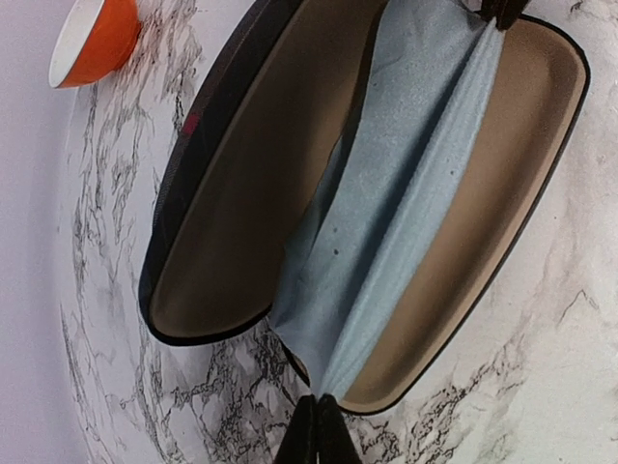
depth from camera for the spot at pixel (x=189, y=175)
7.2 centimeters
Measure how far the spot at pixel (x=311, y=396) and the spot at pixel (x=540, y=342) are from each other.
8.7 centimeters
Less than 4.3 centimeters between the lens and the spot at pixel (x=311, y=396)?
no
